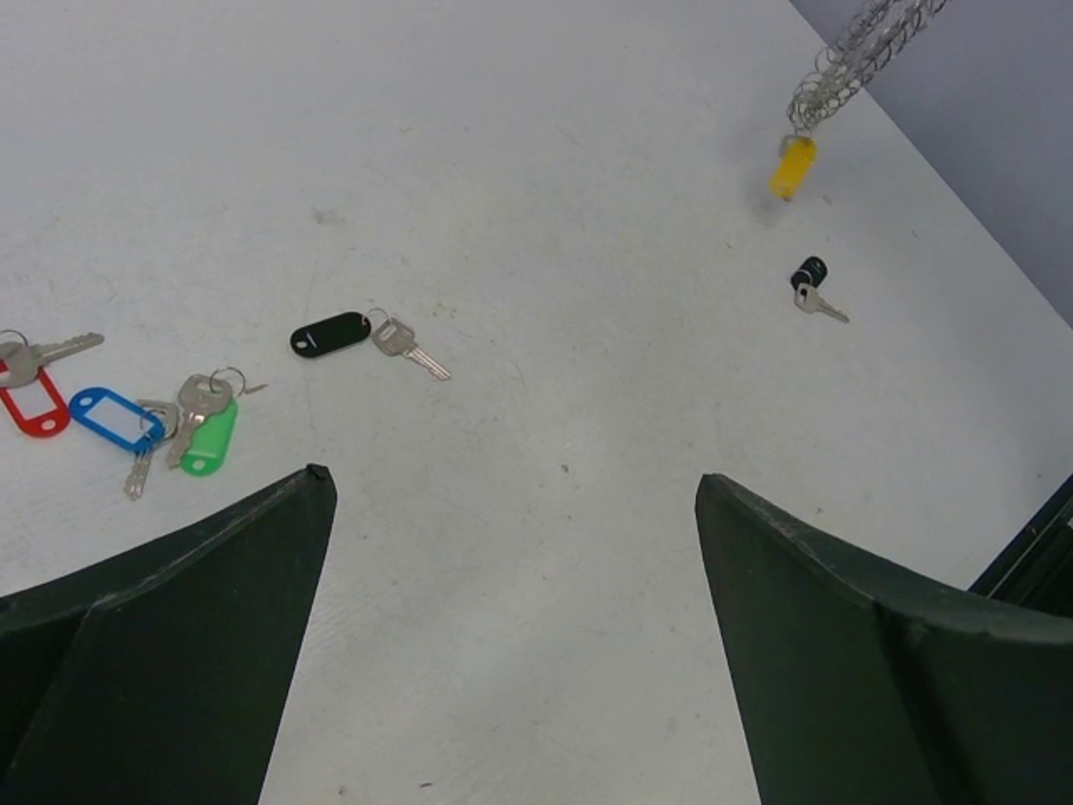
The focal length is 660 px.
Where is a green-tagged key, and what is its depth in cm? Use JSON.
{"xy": [213, 440], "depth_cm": 34.5}
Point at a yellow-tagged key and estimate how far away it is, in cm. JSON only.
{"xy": [793, 165], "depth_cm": 55.3}
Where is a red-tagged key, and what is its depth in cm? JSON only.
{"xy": [32, 403], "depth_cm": 32.5}
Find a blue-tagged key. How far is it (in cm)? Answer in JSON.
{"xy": [114, 420], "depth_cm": 33.1}
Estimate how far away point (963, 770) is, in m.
0.060
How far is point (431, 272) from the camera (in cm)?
43.5
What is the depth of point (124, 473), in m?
0.327
